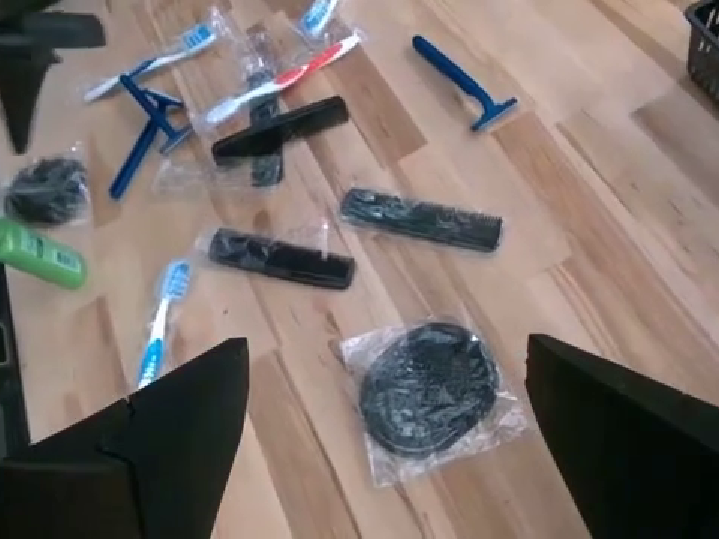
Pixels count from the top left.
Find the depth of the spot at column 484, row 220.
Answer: 36.3 cm
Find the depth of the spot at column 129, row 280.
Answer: 42.1 cm
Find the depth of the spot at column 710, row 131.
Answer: 34.8 cm
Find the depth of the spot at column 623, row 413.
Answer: 7.5 cm
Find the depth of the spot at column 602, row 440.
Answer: 8.0 cm
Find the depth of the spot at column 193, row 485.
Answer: 7.5 cm
